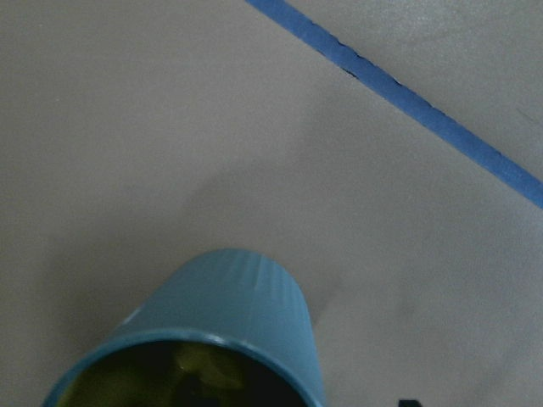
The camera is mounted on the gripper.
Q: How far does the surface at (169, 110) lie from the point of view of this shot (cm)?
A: Roughly 18.6cm
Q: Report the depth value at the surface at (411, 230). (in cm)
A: Roughly 19.1cm
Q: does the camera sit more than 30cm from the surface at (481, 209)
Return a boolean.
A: False
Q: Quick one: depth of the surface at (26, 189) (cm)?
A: Roughly 19.3cm
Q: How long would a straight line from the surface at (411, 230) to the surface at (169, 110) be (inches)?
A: Roughly 5.1in
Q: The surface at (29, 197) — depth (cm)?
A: Roughly 19.4cm
